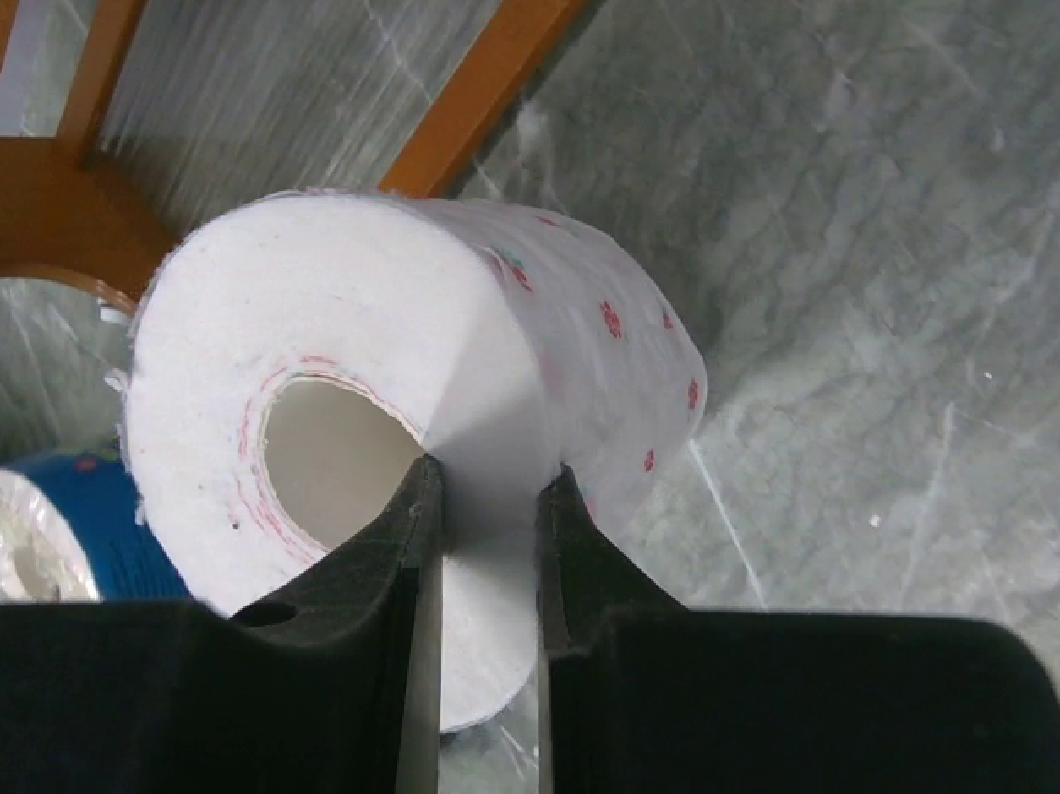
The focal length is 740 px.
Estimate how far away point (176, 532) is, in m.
0.168
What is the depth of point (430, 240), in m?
0.132
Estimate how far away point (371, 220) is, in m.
0.135
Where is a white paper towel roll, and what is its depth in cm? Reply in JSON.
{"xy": [372, 328], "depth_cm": 13.9}
